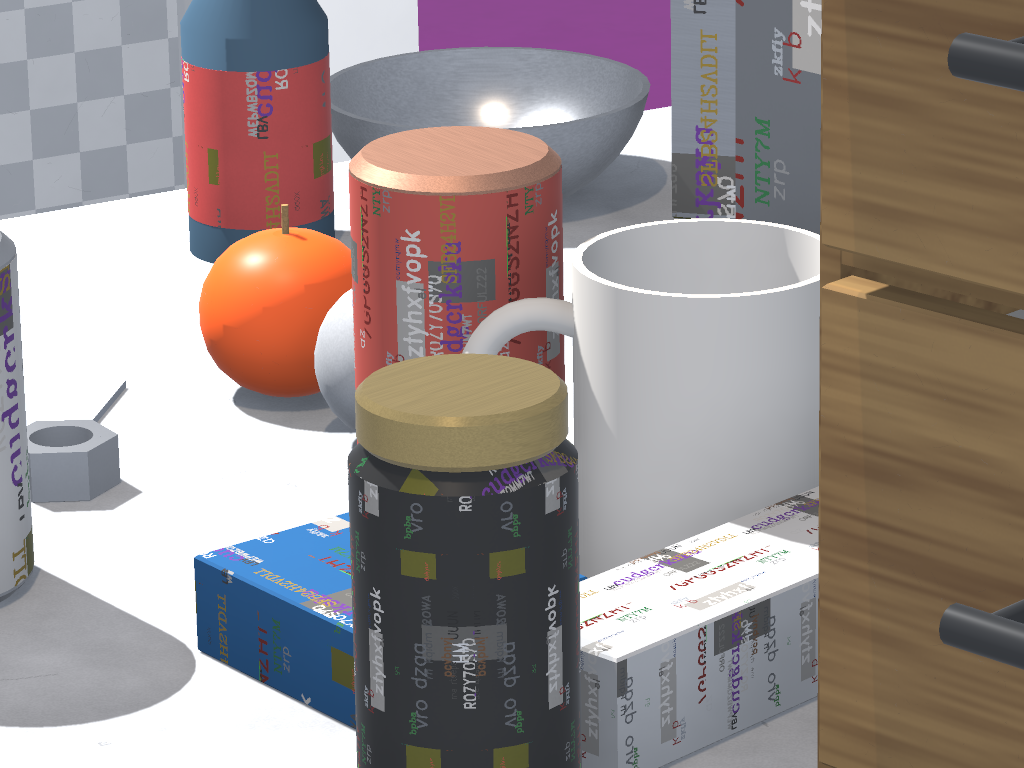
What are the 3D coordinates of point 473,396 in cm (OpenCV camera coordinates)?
(-1.0, 0.3, 110.9)

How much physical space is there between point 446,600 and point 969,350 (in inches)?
5.84

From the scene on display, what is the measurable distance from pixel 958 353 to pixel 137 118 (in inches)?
80.08

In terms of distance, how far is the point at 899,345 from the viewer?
3.623ft

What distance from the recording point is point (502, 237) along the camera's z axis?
1.31 meters

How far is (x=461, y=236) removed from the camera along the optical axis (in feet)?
4.28

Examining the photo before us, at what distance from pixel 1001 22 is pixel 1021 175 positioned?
0.04 metres

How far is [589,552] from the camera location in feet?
4.28

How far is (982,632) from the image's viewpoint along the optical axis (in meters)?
1.06

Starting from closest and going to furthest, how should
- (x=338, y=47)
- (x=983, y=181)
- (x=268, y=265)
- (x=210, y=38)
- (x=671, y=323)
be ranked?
(x=983, y=181) → (x=671, y=323) → (x=268, y=265) → (x=210, y=38) → (x=338, y=47)

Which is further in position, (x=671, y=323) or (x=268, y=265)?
(x=268, y=265)

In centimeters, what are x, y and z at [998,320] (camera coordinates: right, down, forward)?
(12.3, -1.6, 108.6)

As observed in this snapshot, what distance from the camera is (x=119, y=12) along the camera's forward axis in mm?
3050

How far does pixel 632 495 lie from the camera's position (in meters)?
1.28

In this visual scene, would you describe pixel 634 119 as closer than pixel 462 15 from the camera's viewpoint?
Yes

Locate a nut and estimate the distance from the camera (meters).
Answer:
[71, 460], 1.387 meters

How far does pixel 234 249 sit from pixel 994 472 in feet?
1.46

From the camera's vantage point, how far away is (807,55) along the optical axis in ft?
4.34
